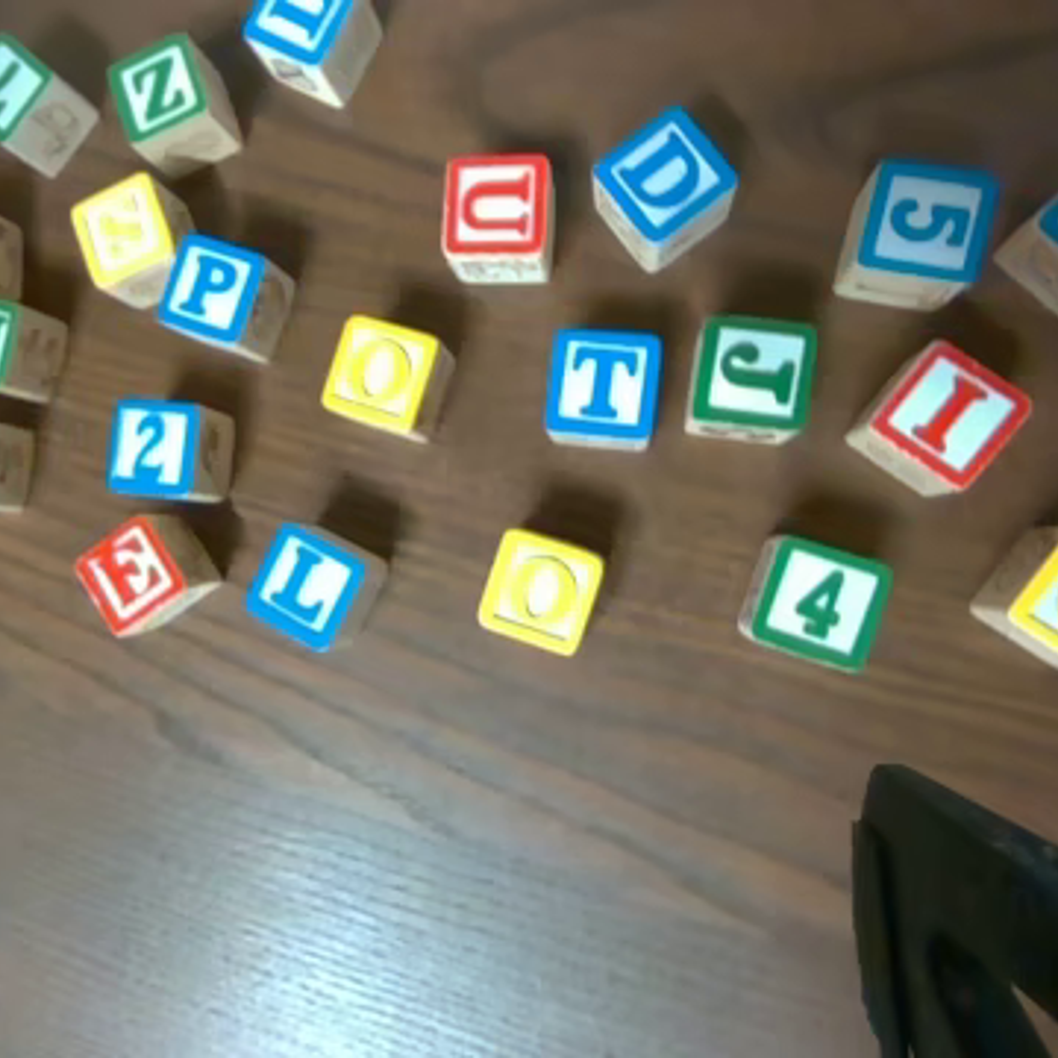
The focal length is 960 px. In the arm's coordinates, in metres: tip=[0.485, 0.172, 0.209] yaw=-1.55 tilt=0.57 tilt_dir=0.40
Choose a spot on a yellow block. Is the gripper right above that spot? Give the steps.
Yellow block: at (548, 574)
Going straight down, the gripper lands at: (548, 697)
Gap right in the image ≈ 0.003 m
Gap up in the image ≈ 0.038 m
Image right, in the arm's axes = (cos(yaw), sin(yaw)) = (cos(-1.55), sin(-1.55)) = (0.021, -1.000)
Image up, in the arm's axes = (-sin(yaw), cos(yaw)) = (1.000, 0.021)
Move = gap right × image right + gap up × image up = 0.003 × (0.021, -1.000) + 0.038 × (1.000, 0.021) = (0.038, -0.002) m
New position = tip + move = (0.485, 0.172) + (0.038, -0.002) = (0.523, 0.170) m
Distance to move = √(0.038² + (-0.002)²) = 0.038 m
Lined up (within 0.02 m)? 0.038 ≥ 0.02, so no
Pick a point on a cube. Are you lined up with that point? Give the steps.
Cube: at (665, 174)
Going straight down, the gripper lands at: (548, 697)
Gap right in the image ≈ 0.037 m
Gap up in the image ≈ 0.150 m
Image right, in the arm's axes = (cos(yaw), sin(yaw)) = (cos(-1.55), sin(-1.55)) = (0.021, -1.000)
Image up, in the arm's axes = (-sin(yaw), cos(yaw)) = (1.000, 0.021)
Move = gap right × image right + gap up × image up = 0.037 × (0.021, -1.000) + 0.150 × (1.000, 0.021) = (0.151, -0.034) m
New position = tip + move = (0.485, 0.172) + (0.151, -0.034) = (0.636, 0.138) m
Distance to move = √(0.151² + (-0.034)²) = 0.155 m
Lined up (within 0.02 m)? 0.155 ≥ 0.02, so no
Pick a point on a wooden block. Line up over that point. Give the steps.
Wooden block: at (944, 415)
Going straight down, the gripper lands at: (548, 697)
Gap right in the image ≈ 0.108 m
Gap up in the image ≈ 0.079 m
Image right, in the arm's axes = (cos(yaw), sin(yaw)) = (cos(-1.55), sin(-1.55)) = (0.021, -1.000)
Image up, in the arm's axes = (-sin(yaw), cos(yaw)) = (1.000, 0.021)
Move = gap right × image right + gap up × image up = 0.108 × (0.021, -1.000) + 0.079 × (1.000, 0.021) = (0.081, -0.106) m
New position = tip + move = (0.485, 0.172) + (0.081, -0.106) = (0.566, 0.066) m
Distance to move = √(0.081² + (-0.106)²) = 0.133 m
Already lined up (within 0.02 m)? 0.133 ≥ 0.02, so no
